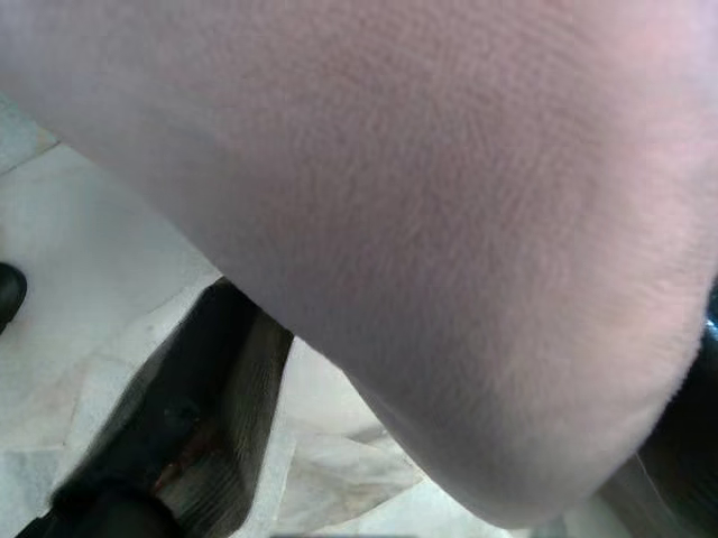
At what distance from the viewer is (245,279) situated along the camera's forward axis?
0.204 ft

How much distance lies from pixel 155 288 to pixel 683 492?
631mm

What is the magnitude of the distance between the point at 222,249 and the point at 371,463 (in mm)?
679

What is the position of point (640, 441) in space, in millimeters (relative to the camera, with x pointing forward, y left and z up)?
(64, -40, -26)

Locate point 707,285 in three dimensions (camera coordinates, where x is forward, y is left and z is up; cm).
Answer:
(5.6, -4.4, -0.3)

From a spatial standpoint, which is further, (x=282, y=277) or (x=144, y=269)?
(x=144, y=269)

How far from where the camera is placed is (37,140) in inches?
23.18

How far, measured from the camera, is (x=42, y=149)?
1.931 ft

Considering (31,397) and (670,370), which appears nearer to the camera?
(670,370)

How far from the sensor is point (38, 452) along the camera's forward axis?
0.574 m

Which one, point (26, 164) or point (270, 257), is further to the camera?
point (26, 164)

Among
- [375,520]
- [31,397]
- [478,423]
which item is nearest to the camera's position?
[478,423]

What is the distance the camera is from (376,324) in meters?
0.055

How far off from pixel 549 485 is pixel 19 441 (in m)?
0.717

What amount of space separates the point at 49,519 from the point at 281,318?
0.037 meters

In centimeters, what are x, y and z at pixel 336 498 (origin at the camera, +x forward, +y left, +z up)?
(65.1, 3.4, -34.6)

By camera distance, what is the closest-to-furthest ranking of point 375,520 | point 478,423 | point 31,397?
point 478,423 → point 31,397 → point 375,520

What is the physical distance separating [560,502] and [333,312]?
0.043 meters

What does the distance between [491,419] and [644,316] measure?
0.022 meters

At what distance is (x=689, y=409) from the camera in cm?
6.0

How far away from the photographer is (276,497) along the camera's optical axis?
2.064 feet

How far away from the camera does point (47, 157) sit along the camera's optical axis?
58.9 centimetres

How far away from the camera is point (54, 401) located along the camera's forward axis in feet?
1.895
